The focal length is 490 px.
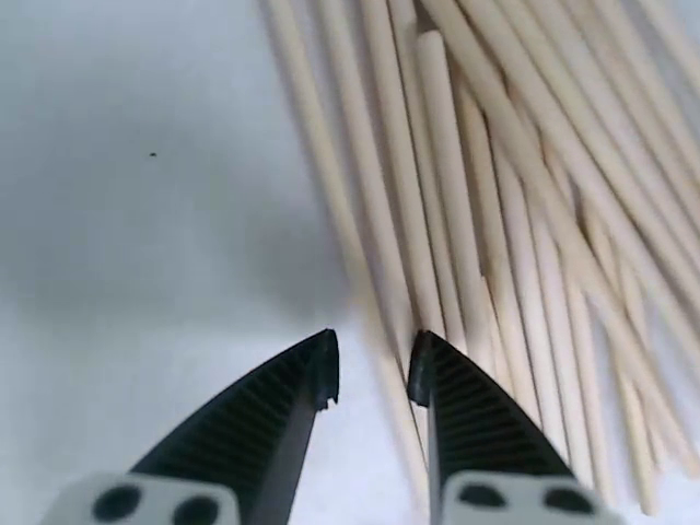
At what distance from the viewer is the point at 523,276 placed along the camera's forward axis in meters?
0.131

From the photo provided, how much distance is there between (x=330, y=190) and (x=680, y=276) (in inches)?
3.86

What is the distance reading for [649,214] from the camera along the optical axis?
129 mm

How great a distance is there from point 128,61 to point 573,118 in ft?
0.342

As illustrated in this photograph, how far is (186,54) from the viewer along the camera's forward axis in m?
0.109

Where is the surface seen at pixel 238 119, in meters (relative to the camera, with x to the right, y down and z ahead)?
(-0.028, -0.033, 0.115)

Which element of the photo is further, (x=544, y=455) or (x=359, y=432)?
(x=359, y=432)

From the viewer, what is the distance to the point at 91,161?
0.112 m

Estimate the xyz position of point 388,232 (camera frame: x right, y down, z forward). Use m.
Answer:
(0.007, -0.008, 0.123)

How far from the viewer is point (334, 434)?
0.456ft

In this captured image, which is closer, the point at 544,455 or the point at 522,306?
the point at 544,455

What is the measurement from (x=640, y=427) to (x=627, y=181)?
2.93 inches

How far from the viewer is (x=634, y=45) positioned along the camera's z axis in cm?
11.9

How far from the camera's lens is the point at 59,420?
12.7 centimetres

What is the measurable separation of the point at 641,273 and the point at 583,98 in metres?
0.050

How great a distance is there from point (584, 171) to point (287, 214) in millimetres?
76

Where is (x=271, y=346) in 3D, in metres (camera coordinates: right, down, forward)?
(-0.023, 0.022, 0.130)

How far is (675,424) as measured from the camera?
147 millimetres

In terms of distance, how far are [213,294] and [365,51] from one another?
0.069m

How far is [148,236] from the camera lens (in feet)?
0.386
